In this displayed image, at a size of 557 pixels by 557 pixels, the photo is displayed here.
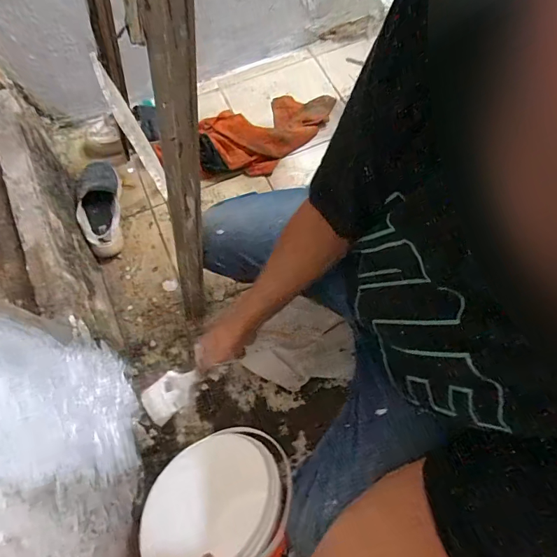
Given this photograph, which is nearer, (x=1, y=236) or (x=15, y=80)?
(x=1, y=236)

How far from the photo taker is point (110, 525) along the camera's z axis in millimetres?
555

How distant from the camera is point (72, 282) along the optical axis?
2.457 feet

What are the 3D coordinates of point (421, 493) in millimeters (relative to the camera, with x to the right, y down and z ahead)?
(129, 194, 354)

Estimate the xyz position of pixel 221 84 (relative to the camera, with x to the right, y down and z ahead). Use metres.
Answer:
(-0.166, -0.564, 1.143)

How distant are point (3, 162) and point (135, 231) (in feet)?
0.973

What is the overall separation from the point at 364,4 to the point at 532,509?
1.286m

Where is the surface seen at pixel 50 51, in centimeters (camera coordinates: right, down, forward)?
(-52.8, -52.6, 91.2)

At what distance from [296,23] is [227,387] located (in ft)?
3.282

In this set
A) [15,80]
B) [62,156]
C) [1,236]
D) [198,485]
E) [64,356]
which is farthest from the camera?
[62,156]

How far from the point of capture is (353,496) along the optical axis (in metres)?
0.396

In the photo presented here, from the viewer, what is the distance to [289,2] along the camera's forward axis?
3.436 feet

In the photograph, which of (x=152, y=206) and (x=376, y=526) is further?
(x=152, y=206)

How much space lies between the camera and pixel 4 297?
29.89 inches

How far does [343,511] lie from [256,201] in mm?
472

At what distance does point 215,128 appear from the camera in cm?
99.3

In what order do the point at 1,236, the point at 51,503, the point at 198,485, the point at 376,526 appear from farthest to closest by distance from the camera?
the point at 1,236 > the point at 198,485 > the point at 51,503 > the point at 376,526

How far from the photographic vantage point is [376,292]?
0.438 meters

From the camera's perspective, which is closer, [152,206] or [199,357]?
[199,357]

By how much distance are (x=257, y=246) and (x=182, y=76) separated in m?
0.289

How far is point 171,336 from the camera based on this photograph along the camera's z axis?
2.894ft

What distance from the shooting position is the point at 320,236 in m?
0.485

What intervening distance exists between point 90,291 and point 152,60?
1.916ft
